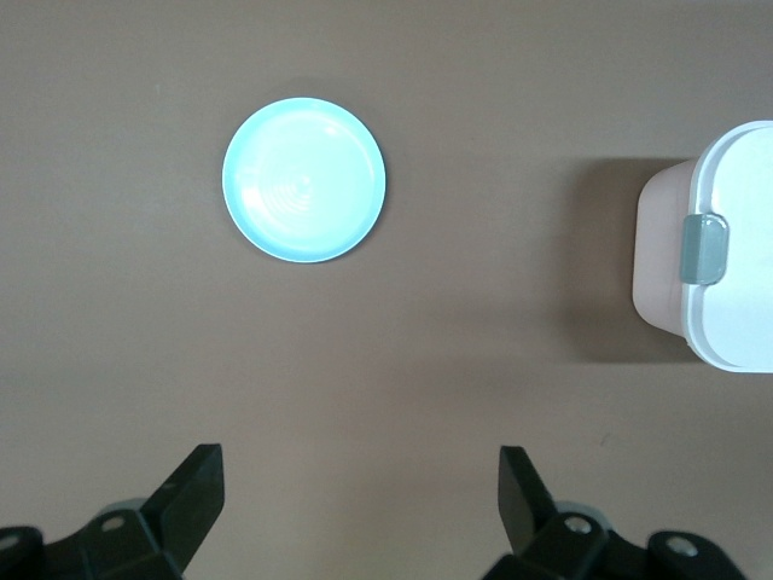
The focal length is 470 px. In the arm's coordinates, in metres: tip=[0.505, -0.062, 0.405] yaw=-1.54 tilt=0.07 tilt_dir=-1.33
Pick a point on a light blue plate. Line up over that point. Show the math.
Light blue plate: at (304, 175)
Going straight down, the gripper lands at: (360, 322)
Gap right in the image ≈ -0.060 m
Gap up in the image ≈ 0.175 m
Image right, in the arm's axes = (cos(yaw), sin(yaw)) = (cos(-1.54), sin(-1.54)) = (0.031, -1.000)
Image up, in the arm's axes = (-sin(yaw), cos(yaw)) = (1.000, 0.031)
Move = gap right × image right + gap up × image up = -0.060 × (0.031, -1.000) + 0.175 × (1.000, 0.031) = (0.173, 0.065) m
Goal = tip + move = (0.505, -0.062) + (0.173, 0.065) = (0.678, 0.003) m
Distance to move = √(0.173² + 0.065²) = 0.185 m
Already lined up (within 0.02 m)? 0.185 ≥ 0.02, so no
